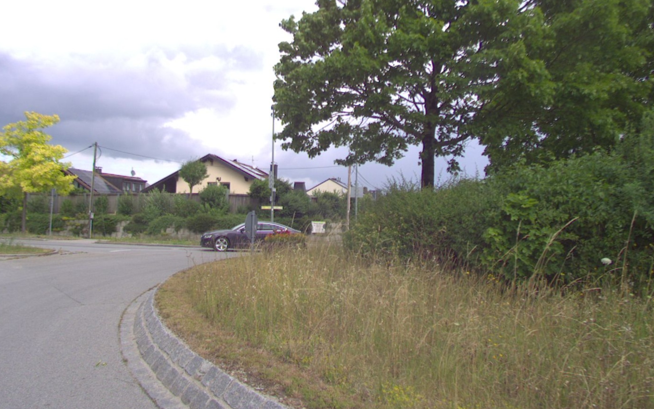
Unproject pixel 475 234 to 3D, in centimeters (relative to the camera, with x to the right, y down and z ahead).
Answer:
(196, 38, 645)

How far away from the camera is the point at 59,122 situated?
2750 centimetres

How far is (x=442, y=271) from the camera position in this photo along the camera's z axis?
23.8 ft

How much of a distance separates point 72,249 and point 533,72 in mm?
21781

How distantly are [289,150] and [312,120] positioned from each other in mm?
2195

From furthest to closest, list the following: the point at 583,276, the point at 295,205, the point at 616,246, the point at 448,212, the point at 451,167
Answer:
the point at 295,205 → the point at 451,167 → the point at 448,212 → the point at 583,276 → the point at 616,246

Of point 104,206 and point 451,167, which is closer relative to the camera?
point 451,167

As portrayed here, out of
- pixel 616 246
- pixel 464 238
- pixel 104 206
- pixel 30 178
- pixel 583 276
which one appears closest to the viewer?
pixel 616 246

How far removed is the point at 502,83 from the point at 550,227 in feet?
12.2

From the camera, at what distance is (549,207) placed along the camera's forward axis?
612 cm

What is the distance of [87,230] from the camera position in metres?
32.3

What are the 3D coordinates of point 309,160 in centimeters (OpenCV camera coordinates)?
(-42, -102, 1103)

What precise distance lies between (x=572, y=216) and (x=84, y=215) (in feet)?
116

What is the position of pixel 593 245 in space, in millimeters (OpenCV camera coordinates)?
(3150, 467, 5857)

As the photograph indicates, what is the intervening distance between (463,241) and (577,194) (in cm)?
150

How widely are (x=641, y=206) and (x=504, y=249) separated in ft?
4.87

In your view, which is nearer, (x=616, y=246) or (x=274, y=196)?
(x=616, y=246)

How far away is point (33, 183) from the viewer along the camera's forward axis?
24.9 meters

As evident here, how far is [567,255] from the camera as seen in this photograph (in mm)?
5913

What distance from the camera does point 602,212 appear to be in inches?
223

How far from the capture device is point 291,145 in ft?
37.7

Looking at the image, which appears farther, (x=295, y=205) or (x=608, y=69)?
(x=295, y=205)

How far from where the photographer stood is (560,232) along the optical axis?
582 centimetres
